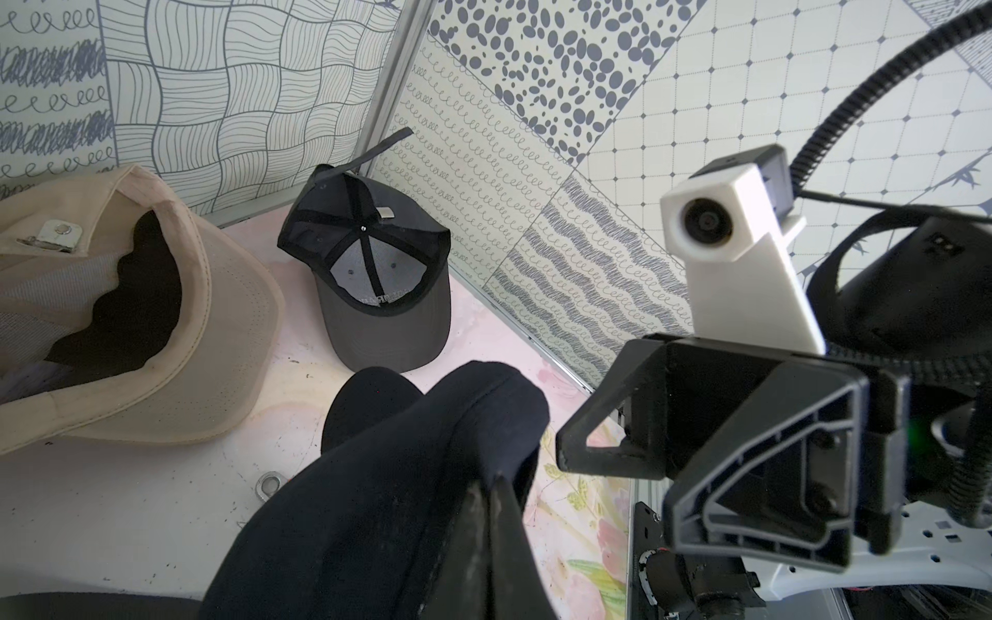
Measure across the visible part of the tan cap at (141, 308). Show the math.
Physical size ≈ 20.6 cm
Edges: (141, 168), (141, 442)
Size in pixels = 442 − 168 = 274 px
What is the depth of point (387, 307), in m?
0.495
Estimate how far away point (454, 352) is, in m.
0.549
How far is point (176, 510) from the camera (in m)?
0.286
